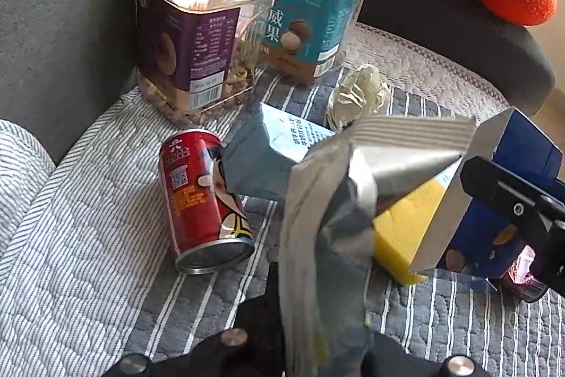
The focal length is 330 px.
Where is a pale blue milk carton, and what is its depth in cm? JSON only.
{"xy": [266, 159], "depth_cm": 17.5}
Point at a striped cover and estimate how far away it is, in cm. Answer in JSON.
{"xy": [72, 271], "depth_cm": 18.3}
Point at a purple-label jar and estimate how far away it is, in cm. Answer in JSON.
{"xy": [194, 21], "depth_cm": 19.0}
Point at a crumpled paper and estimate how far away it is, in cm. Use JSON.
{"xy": [358, 95], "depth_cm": 27.2}
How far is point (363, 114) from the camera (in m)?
0.284
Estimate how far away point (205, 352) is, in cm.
7.2
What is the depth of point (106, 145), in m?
0.241
